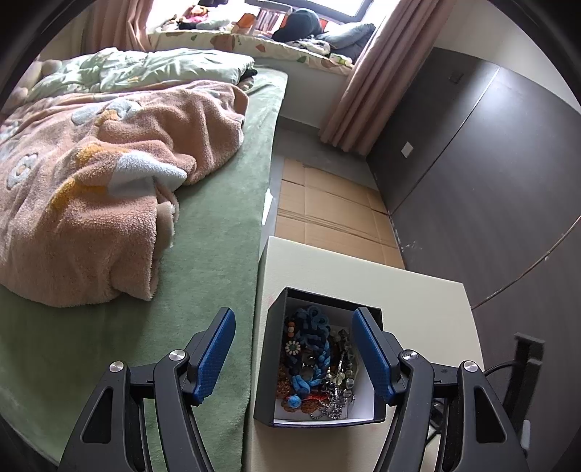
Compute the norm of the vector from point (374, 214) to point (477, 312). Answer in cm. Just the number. 81.1
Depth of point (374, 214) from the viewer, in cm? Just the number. 123.7
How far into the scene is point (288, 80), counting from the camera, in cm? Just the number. 121.0
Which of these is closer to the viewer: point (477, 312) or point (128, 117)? point (128, 117)
